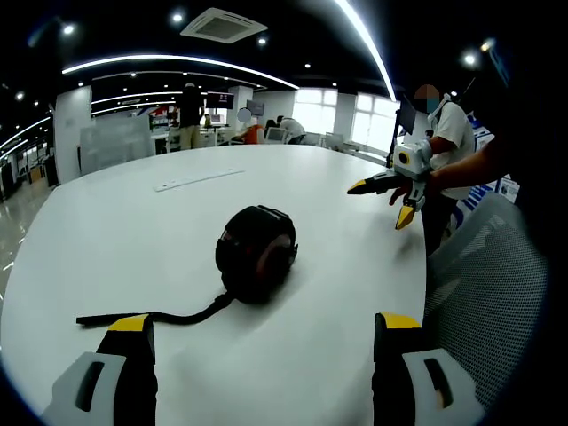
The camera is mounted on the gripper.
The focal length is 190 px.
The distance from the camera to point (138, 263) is 206 mm.
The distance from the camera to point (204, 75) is 4234 mm.
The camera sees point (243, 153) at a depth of 920 mm.
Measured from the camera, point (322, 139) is 4724 mm away.
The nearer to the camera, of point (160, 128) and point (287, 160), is point (287, 160).
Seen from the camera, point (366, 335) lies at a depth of 157 mm.
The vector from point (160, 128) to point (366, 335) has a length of 5305 mm.
